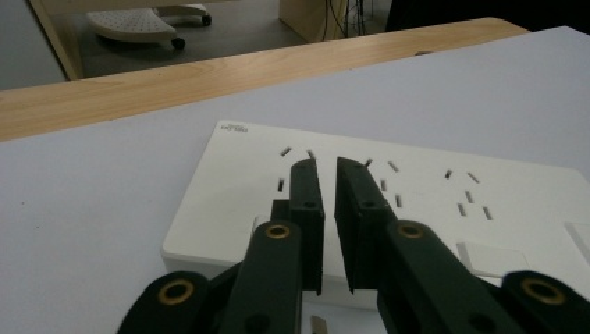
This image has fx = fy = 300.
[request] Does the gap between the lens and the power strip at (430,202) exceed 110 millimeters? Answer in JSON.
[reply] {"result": true}
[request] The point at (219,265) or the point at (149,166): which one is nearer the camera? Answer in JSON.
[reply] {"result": "point at (219,265)"}
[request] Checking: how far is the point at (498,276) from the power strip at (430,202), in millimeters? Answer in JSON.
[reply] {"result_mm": 40}
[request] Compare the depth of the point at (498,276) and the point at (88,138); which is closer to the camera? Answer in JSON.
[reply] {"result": "point at (498,276)"}
